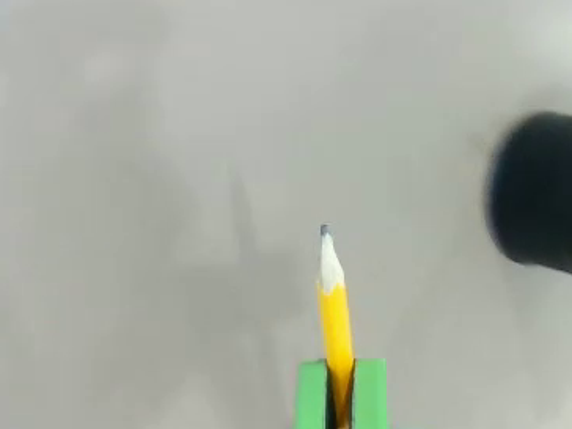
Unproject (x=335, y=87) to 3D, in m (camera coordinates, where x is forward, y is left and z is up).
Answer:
(0.225, -0.019, 0.051)

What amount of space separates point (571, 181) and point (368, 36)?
0.10 metres

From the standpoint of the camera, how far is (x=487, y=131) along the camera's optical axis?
258 mm

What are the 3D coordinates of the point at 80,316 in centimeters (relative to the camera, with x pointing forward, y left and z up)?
(20.1, 7.7, -3.7)

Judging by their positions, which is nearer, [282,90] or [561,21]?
[282,90]

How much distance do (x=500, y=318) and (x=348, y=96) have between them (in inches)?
5.67

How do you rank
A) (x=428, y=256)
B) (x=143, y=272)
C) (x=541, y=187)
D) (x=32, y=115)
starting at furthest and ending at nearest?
(x=428, y=256) → (x=541, y=187) → (x=143, y=272) → (x=32, y=115)

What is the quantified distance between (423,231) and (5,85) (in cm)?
18.3

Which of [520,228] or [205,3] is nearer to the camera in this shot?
[205,3]

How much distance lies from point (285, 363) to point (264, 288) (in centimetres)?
3.6

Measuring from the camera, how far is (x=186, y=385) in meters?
0.22

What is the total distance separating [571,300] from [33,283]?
0.28 metres

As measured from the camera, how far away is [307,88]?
22.1cm

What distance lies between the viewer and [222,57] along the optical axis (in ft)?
0.68

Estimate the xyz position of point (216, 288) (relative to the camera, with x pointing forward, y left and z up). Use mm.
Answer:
(220, 27, -28)

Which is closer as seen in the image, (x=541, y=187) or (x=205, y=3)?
(x=205, y=3)

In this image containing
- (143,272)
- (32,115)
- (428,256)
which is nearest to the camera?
(32,115)

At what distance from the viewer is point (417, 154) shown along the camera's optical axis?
24.5 cm

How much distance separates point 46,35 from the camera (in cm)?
18.1

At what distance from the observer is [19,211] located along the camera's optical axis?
18.7 centimetres

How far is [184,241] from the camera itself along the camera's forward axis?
0.696ft

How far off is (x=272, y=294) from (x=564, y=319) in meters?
0.18

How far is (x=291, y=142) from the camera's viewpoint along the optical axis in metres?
0.22
